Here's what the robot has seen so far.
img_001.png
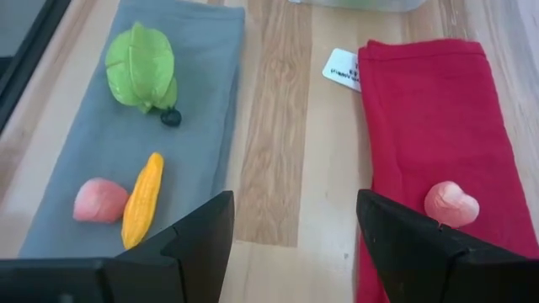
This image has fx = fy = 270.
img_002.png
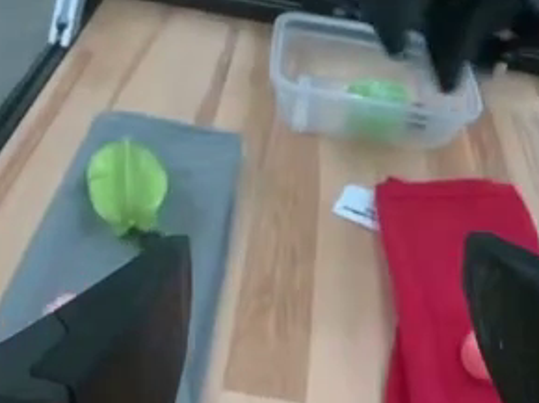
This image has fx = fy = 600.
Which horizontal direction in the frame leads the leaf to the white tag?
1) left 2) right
2) right
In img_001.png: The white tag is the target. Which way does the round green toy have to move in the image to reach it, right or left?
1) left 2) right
2) right
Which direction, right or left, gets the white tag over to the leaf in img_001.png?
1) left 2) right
1) left
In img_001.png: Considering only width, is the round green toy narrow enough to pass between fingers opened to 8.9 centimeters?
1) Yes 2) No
1) Yes
